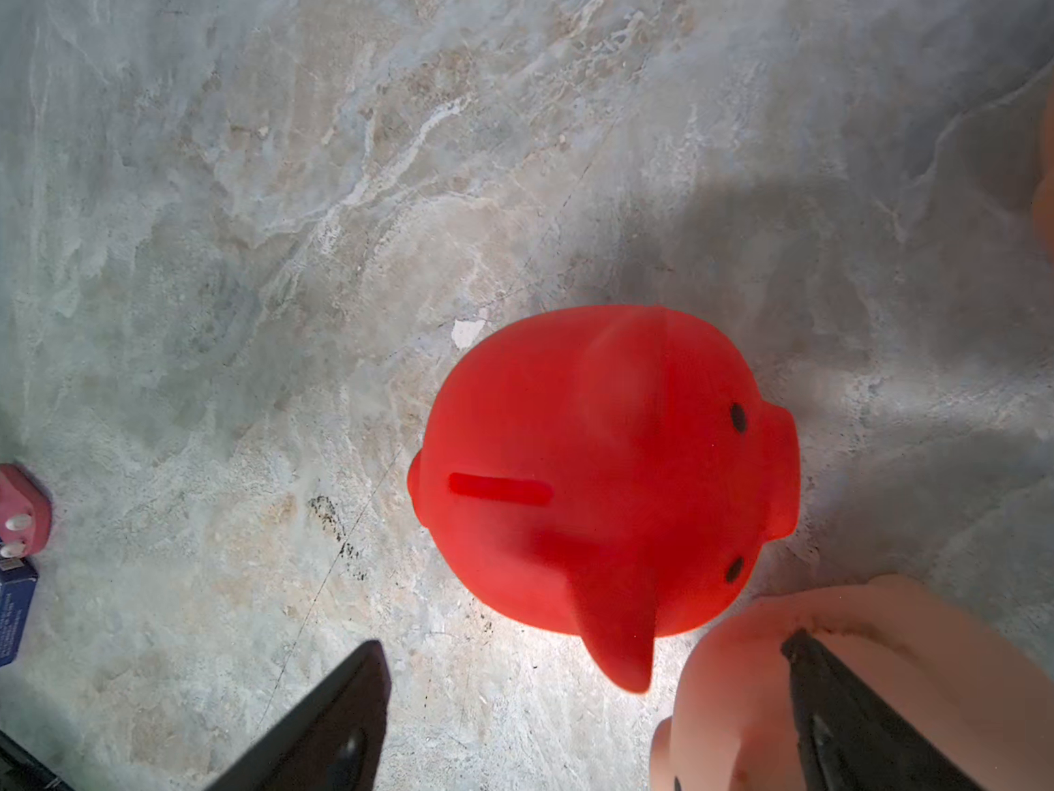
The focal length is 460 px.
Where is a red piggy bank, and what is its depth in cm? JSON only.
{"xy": [605, 470], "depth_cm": 11.1}
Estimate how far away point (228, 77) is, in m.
0.293
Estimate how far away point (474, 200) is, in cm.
23.8
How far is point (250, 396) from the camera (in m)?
0.292
